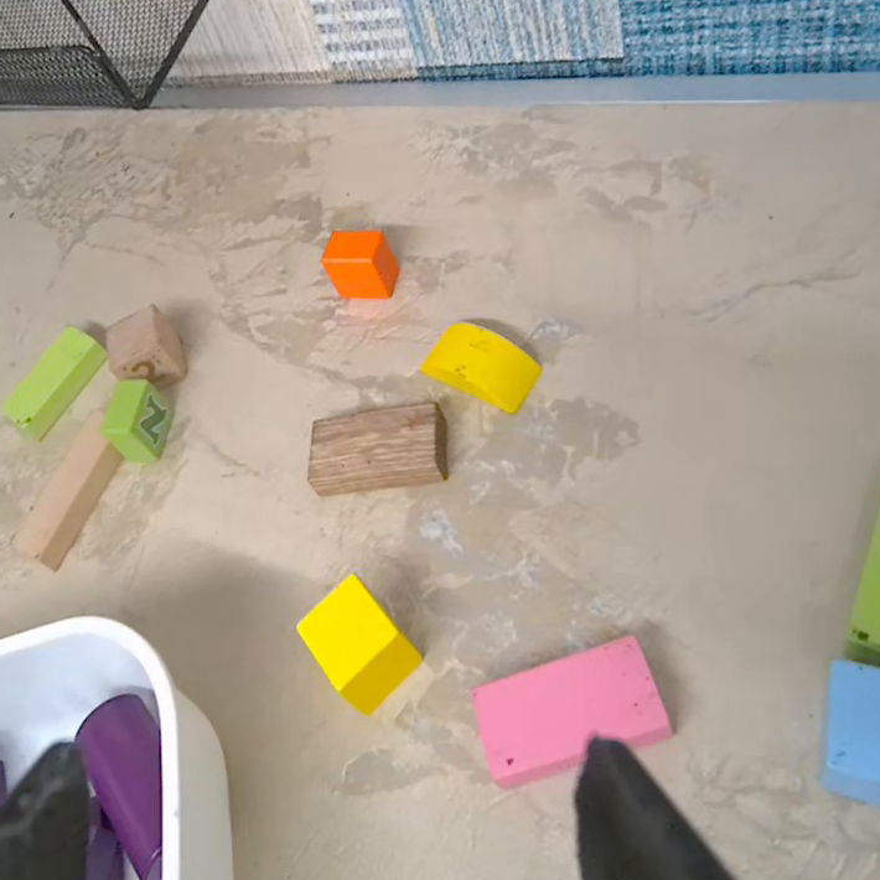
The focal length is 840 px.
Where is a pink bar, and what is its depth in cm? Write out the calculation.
Position in the image: (569, 707)
Opposite edges: (481, 743), (655, 685)
Size in the image = √((655 - 481)² + (743 - 685)²) = 183 px
Physical size ≈ 6.1 cm
Depth = focal length × physical size / size in the image = 840 × 6.1 / 183 = 28.0 cm
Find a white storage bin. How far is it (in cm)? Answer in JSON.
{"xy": [201, 824], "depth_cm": 27.9}
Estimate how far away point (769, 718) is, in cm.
27.4
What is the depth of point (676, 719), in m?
0.284
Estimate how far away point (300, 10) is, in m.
0.563
